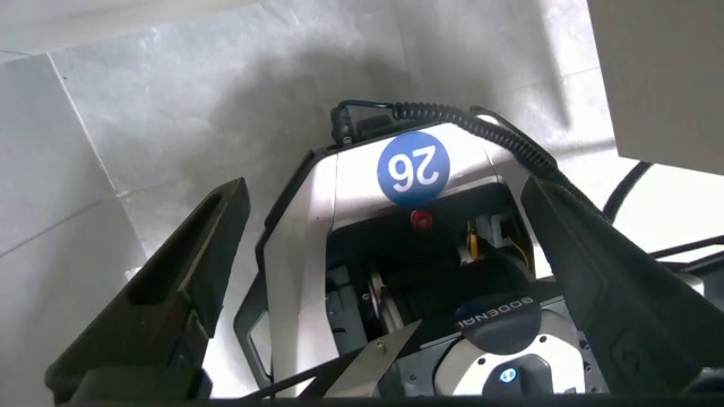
<question>If I'm looking through this camera, how far away is the spot at (536, 382)? No need to be exact. Don't use digits.</question>
<answer>Thirty-three centimetres</answer>
<question>Depth to the spot at (626, 219), please. No need to be exact. Don't use digits.</question>
<answer>Eighty-six centimetres</answer>
<question>I want to know how far the spot at (646, 130) is from the spot at (163, 59). No need to be exact. Don't use digits.</question>
<answer>Eighty centimetres</answer>
<question>What depth would a depth sensor at the camera report for the spot at (646, 130)? No need to be exact. Don't use digits.</question>
<answer>Sixty-one centimetres</answer>
<question>Find the distance between the spot at (163, 59) and the camera. No need to be exact. Don't use digits.</question>
<answer>Fifty-nine centimetres</answer>
